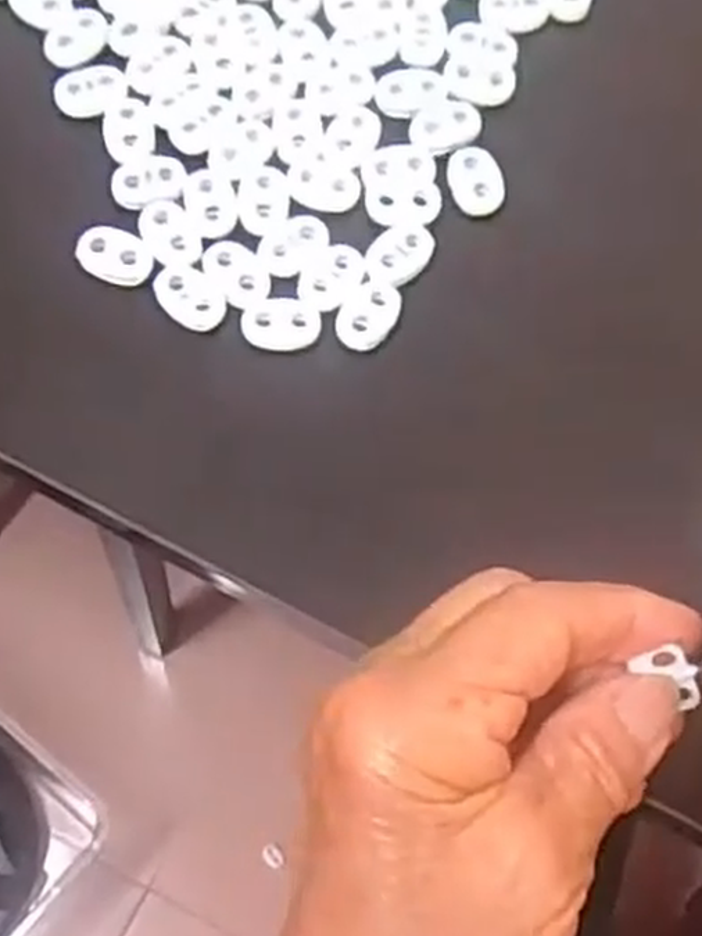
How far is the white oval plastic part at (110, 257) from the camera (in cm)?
31.5
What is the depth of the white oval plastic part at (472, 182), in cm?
32.9
